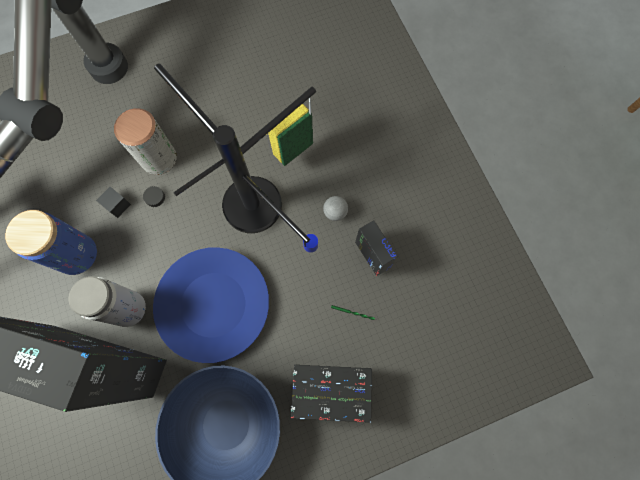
the can seen at (145, 141) to the jar seen at (50, 242) straight line	205 mm
deeper object, the jar seen at (50, 242) vs the ball seen at (335, 208)	The ball
lens-to-can seen at (145, 141) distance	733 mm
distance camera to point (57, 38)	924 mm
farther from lens, point (199, 310) or point (89, 402)	Point (199, 310)
estimated depth of the cap seen at (154, 196)	821 mm
estimated depth of point (285, 427)	730 mm
